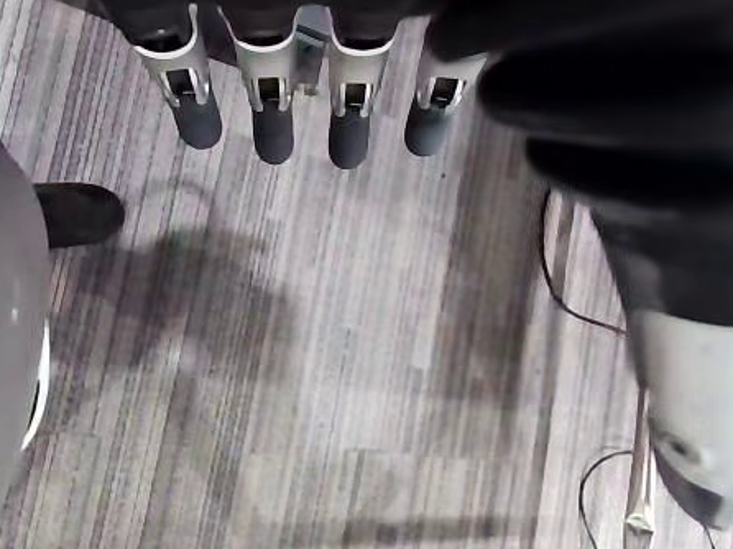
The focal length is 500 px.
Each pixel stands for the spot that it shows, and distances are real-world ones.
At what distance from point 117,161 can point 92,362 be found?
0.232 metres

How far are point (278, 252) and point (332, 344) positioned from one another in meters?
0.147

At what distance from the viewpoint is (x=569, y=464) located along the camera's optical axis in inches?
34.87

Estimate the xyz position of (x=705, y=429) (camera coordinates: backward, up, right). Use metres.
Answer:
(-0.113, -0.033, 0.072)

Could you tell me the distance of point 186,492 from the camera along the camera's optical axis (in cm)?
59.9

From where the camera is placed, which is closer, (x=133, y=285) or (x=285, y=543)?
(x=133, y=285)

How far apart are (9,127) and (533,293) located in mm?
759

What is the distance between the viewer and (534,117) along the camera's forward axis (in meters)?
0.080

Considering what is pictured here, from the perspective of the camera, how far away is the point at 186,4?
0.273 ft

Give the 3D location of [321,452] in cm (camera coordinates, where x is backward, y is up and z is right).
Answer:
(-67.9, -24.2, -6.2)

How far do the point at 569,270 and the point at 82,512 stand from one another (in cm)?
79.5

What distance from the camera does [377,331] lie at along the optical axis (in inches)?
28.18

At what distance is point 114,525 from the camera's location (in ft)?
1.846

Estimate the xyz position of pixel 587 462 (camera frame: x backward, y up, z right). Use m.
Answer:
(-0.905, -0.327, 0.383)

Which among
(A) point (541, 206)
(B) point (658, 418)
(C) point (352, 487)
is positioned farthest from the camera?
(A) point (541, 206)

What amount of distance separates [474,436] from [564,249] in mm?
349

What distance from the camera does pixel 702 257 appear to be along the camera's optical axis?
8.0cm

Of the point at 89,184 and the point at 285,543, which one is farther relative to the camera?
the point at 285,543

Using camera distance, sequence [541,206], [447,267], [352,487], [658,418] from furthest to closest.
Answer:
[541,206] → [447,267] → [352,487] → [658,418]

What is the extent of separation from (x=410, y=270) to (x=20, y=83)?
0.528 m

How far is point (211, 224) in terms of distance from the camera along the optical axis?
611mm

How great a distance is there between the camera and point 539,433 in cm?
85.5

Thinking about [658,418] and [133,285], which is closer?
[658,418]
